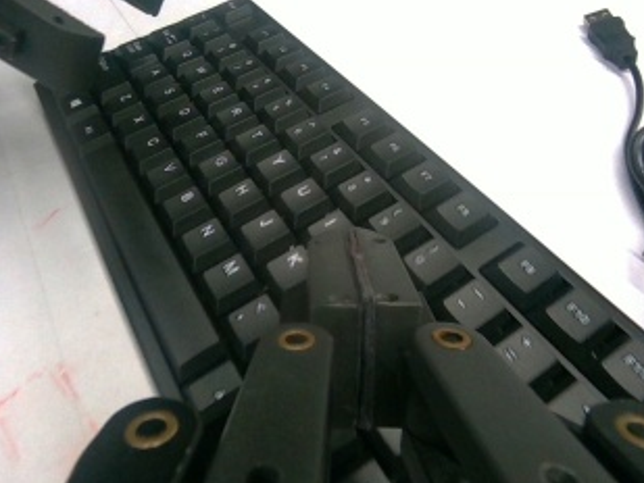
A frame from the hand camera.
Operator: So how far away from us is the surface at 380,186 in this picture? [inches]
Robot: 6.5 in
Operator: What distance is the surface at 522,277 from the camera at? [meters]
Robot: 0.140 m
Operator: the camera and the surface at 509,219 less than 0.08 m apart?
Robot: no
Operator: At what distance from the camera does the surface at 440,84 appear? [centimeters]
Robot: 23.4 cm
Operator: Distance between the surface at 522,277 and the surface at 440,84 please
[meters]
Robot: 0.131 m
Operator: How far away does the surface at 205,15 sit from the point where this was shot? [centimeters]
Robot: 24.6 cm
